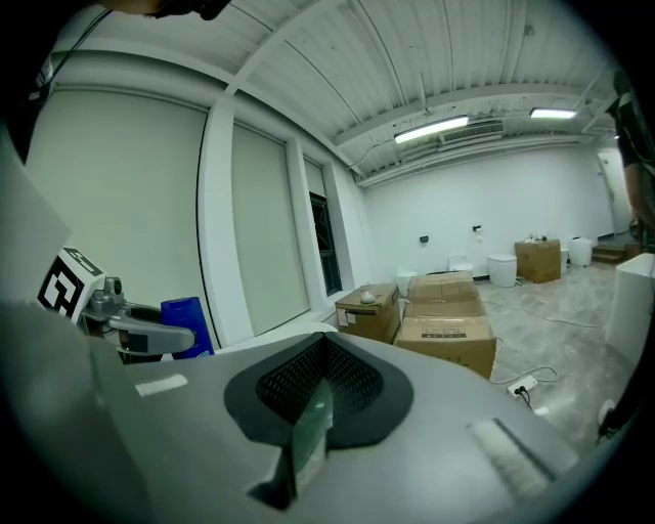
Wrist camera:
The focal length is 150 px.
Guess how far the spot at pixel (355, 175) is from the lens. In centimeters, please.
312.1
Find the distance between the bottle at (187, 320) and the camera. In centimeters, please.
13.5
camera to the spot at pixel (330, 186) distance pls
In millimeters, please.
2360
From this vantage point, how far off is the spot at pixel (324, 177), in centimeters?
238.9
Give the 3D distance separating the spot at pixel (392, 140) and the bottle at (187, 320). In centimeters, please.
325.8
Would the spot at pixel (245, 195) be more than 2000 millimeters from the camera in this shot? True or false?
False
